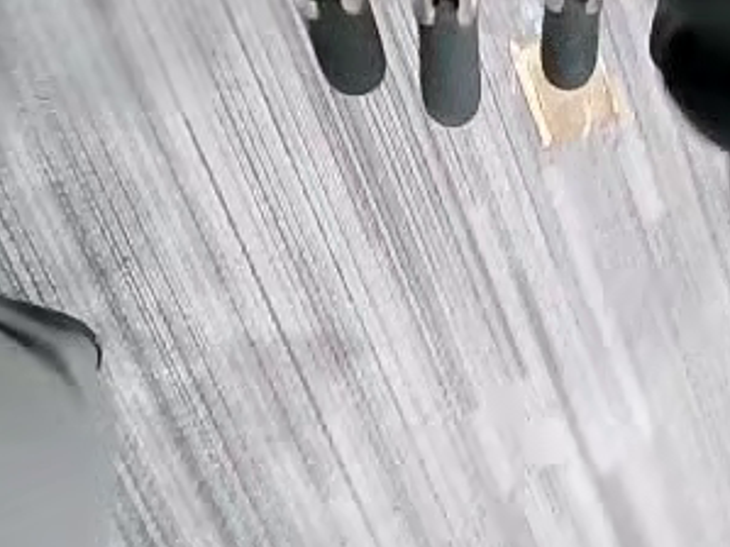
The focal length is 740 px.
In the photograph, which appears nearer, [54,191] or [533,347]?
[54,191]

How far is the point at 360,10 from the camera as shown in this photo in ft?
0.488

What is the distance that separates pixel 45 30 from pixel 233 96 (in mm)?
126

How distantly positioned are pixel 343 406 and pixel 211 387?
0.355 feet

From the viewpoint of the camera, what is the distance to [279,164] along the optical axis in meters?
0.638

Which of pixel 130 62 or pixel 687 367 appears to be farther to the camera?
pixel 687 367

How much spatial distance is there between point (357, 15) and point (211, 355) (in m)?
0.489

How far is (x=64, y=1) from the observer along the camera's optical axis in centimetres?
57.8

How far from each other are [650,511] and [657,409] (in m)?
0.114

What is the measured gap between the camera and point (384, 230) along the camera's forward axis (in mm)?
677

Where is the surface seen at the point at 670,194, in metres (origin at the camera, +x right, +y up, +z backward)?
(0.347, 0.093, -0.797)

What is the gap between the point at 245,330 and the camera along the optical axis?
623 millimetres

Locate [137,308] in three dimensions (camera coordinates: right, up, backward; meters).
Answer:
(-0.158, -0.024, -0.594)

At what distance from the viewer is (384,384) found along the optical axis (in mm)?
673

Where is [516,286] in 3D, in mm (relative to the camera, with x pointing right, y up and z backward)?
(150, -12, -731)

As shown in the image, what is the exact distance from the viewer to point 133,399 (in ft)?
1.940

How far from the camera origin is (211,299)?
613 millimetres

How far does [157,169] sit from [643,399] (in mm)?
536

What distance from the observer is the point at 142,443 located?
594mm

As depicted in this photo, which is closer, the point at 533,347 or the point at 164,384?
the point at 164,384

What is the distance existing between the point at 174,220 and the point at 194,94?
0.325 feet
